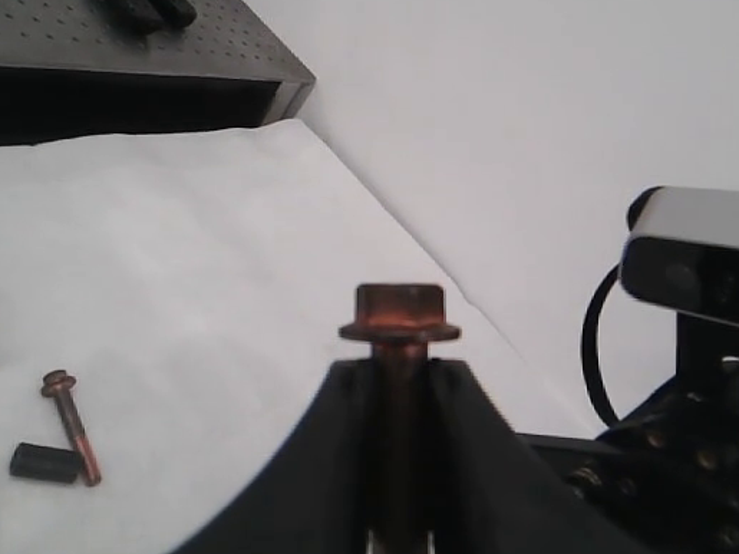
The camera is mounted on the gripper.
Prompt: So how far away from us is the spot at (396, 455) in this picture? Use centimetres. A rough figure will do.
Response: 11 centimetres

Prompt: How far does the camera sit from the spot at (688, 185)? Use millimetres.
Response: 678 millimetres

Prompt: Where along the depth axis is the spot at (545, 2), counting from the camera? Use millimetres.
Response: 712 millimetres

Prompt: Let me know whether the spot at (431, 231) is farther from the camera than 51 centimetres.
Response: yep

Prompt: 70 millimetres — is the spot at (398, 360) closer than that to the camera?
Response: nope

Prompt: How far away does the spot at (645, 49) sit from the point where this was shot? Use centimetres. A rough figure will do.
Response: 67 centimetres

